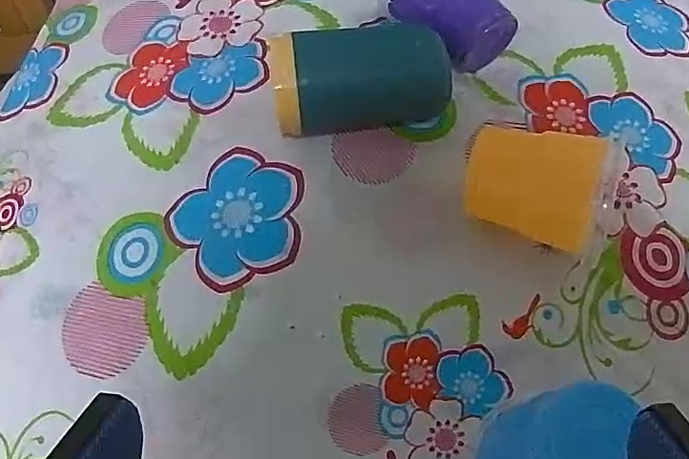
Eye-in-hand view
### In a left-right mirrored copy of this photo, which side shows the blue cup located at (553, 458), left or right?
left

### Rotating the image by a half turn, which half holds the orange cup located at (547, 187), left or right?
left

